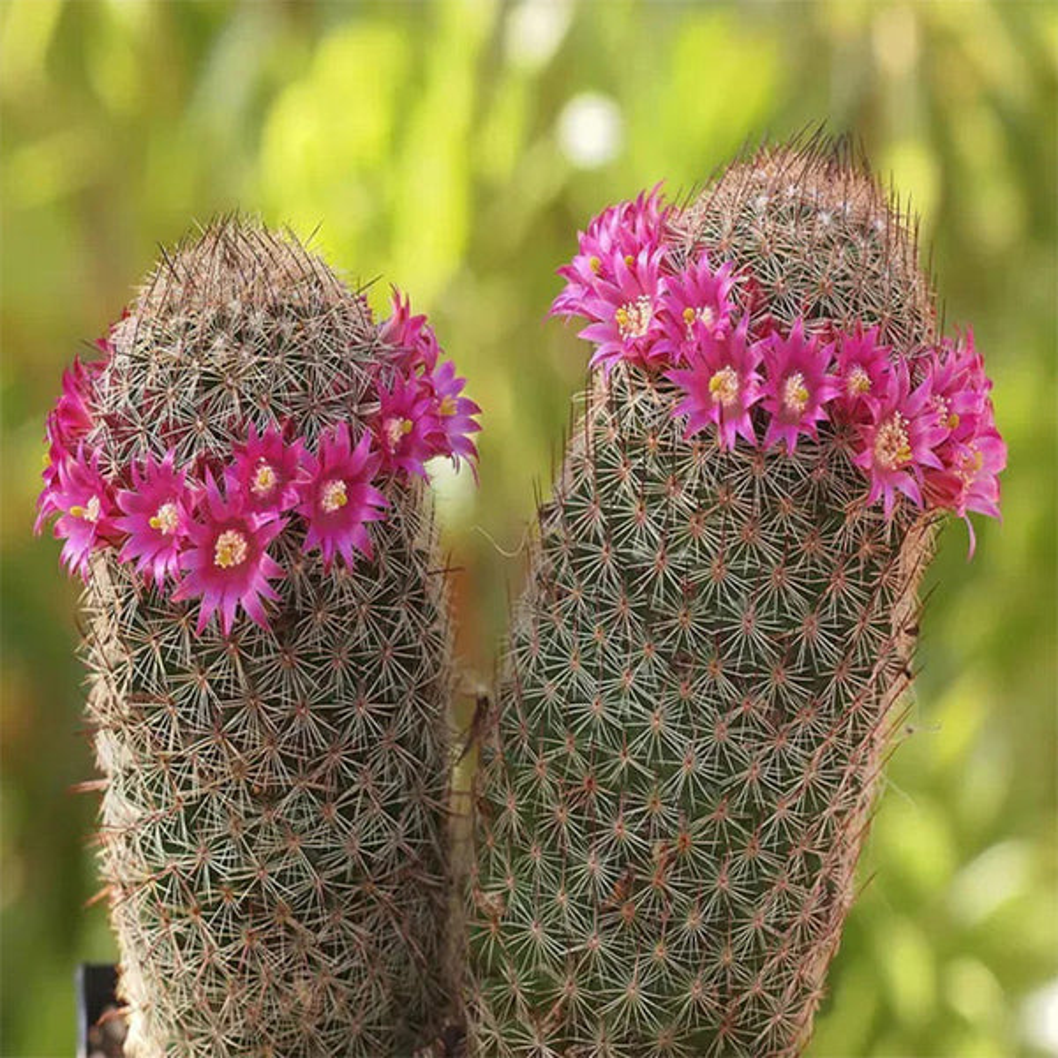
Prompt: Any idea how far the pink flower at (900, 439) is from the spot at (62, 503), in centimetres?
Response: 11.9

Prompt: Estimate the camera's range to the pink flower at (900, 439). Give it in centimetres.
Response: 30.4

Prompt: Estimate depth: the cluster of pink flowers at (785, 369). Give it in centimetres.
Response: 30.3

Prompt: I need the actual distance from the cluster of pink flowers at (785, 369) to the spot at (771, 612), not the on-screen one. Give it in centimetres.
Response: 3.3

